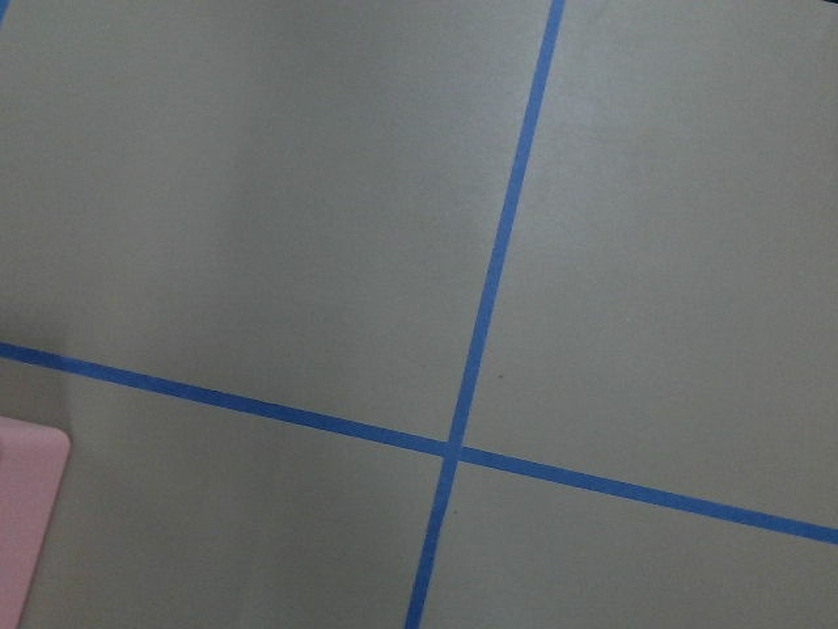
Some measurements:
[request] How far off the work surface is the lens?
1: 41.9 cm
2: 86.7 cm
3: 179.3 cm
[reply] 1
